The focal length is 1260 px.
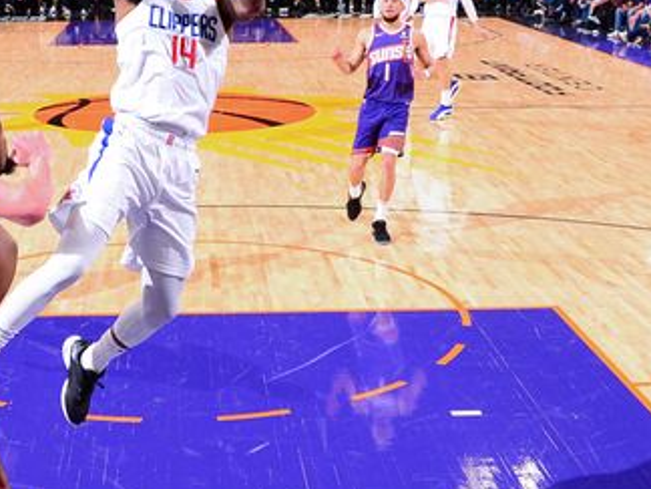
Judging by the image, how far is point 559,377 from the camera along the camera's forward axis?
22.3ft

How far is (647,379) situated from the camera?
6.84 metres

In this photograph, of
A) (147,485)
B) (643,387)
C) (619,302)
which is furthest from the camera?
(619,302)

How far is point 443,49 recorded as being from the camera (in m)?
15.5

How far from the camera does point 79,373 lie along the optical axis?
5525 millimetres

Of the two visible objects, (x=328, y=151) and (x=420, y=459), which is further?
(x=328, y=151)

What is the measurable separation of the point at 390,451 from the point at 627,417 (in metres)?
1.27

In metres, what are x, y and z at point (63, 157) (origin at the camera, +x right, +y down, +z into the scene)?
(-2.61, -0.86, 12.32)

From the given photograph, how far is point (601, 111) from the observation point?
15.6 meters

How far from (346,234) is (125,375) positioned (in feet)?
10.7

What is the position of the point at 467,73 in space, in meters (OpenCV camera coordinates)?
(2.11, -2.57, 19.08)

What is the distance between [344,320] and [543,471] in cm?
216

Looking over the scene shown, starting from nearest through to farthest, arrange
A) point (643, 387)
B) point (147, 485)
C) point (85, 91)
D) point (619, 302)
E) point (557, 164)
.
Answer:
point (147, 485)
point (643, 387)
point (619, 302)
point (557, 164)
point (85, 91)

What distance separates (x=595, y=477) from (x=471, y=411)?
0.83 m

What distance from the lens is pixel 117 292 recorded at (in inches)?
320

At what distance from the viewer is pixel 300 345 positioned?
7.17m

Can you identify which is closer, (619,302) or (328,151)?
(619,302)

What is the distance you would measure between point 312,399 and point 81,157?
6574mm

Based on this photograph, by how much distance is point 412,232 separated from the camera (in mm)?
9758

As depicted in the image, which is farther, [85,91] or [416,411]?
[85,91]

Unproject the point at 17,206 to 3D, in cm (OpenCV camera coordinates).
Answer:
(-106, -13, 425)

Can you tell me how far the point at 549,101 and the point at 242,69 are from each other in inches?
195

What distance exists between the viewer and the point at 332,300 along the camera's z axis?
26.2 ft
